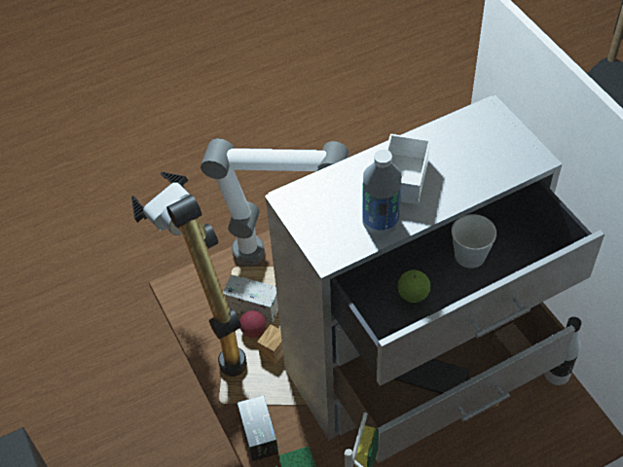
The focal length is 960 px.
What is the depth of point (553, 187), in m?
1.88
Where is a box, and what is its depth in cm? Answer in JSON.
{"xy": [510, 341], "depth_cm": 209.2}
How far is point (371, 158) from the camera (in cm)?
185.6
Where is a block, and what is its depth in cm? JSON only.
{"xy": [271, 344], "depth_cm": 229.2}
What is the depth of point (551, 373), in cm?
225.1
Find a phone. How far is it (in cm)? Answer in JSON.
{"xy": [435, 376], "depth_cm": 208.7}
